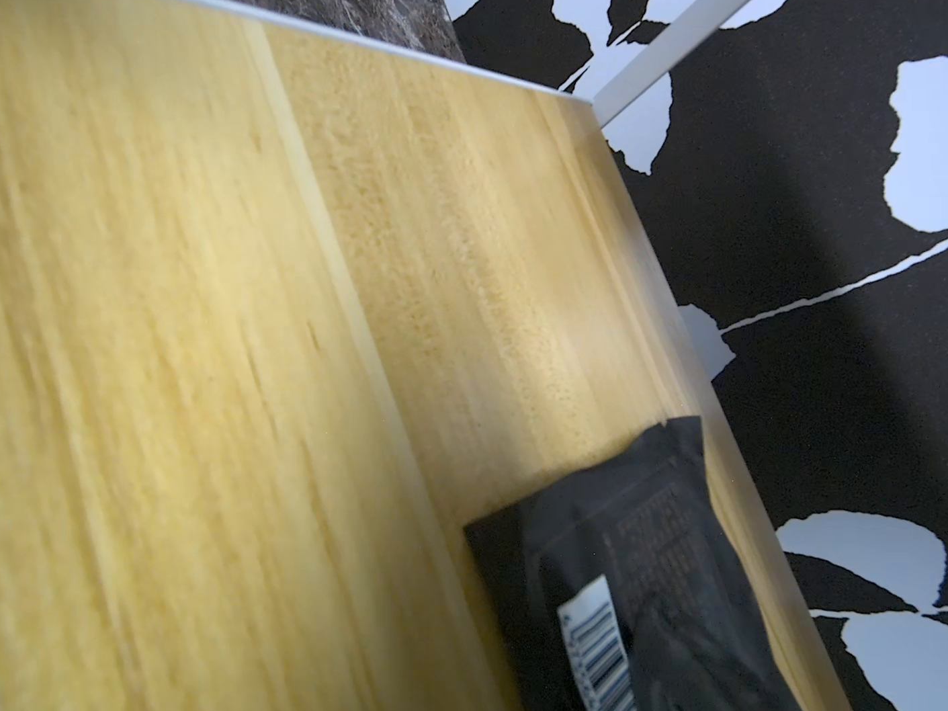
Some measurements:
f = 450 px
[request] How should I move, left or right, to get my gripper in line with the flat black barcoded tea bag at (640, 567)? Use a full sentence.
[reply] To bring the tool in line with the flat black barcoded tea bag at (640, 567), nudge it right.
[request] Would the hand remain short of the flat black barcoded tea bag at (640, 567) following a 0.02 m forward move along its axis?
[reply] no
